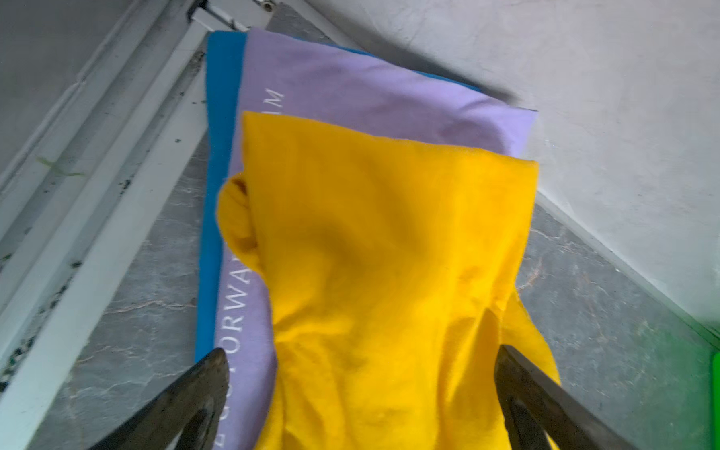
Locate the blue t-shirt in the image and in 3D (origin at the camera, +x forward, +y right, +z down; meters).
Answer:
(222, 148), at (0.141, -0.072, -0.038)

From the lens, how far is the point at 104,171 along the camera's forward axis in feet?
0.509

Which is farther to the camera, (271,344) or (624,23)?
(624,23)

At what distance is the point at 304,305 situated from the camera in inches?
4.57

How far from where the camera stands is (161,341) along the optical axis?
15.0 centimetres

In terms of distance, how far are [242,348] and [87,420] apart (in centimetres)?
9.1

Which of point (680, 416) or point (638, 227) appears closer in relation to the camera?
point (638, 227)

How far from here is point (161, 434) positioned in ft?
0.225

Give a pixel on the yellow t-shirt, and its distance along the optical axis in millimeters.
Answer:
(387,253), 125 millimeters

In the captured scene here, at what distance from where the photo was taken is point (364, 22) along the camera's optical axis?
0.694 feet

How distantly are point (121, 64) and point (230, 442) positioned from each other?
21.2cm

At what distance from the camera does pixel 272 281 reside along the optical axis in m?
0.113

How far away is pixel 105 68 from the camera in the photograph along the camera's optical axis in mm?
167

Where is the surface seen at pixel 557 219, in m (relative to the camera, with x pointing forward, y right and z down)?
(0.319, 0.235, -0.007)

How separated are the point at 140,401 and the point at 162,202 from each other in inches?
3.89

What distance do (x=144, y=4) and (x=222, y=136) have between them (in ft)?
0.400

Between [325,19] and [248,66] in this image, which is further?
[325,19]

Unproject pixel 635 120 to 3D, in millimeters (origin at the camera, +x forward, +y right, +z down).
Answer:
(209, 219, -78)

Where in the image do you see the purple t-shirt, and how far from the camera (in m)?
(353, 82), 0.155 m

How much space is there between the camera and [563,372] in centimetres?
30.7
